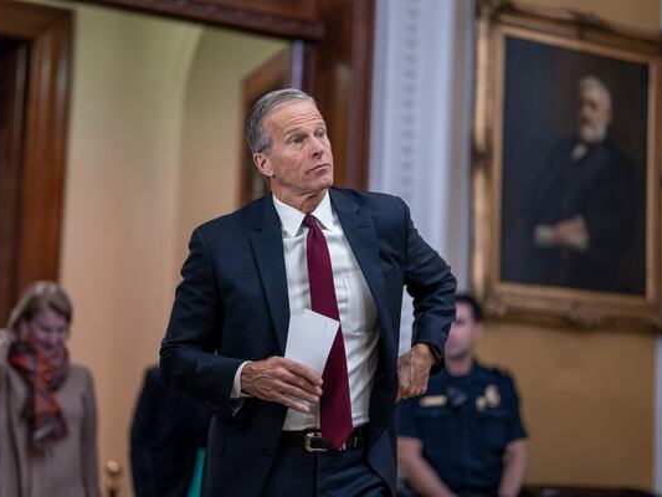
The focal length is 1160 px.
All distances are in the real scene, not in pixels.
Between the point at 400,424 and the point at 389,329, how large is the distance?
8.65 feet

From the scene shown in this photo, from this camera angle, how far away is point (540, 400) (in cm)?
659

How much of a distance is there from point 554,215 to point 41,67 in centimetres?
364

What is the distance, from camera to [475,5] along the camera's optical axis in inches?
258

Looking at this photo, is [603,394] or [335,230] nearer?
[335,230]

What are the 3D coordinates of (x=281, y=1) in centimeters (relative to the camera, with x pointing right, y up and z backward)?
(-27, 136, -641)

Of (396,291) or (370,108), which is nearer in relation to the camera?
(396,291)

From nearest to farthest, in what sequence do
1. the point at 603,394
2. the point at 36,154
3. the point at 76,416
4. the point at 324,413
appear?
1. the point at 324,413
2. the point at 76,416
3. the point at 603,394
4. the point at 36,154

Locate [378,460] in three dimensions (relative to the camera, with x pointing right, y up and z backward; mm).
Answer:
(123, -553, -3040)

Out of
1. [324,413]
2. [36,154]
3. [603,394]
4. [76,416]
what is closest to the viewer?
[324,413]

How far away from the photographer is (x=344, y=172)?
6195 millimetres

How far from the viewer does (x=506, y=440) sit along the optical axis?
572 centimetres

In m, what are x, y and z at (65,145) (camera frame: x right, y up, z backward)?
(-1.85, 0.71, -8.12)

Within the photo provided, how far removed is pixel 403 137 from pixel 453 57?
603mm

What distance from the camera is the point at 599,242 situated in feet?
22.2

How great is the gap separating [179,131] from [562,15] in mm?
3339

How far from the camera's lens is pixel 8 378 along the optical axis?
215 inches

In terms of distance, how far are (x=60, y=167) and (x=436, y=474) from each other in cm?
385

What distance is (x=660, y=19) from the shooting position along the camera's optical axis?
23.4ft

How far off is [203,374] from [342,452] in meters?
0.41

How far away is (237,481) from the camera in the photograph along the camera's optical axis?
2.99m

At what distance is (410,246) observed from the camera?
127 inches

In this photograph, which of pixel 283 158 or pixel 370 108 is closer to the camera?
pixel 283 158
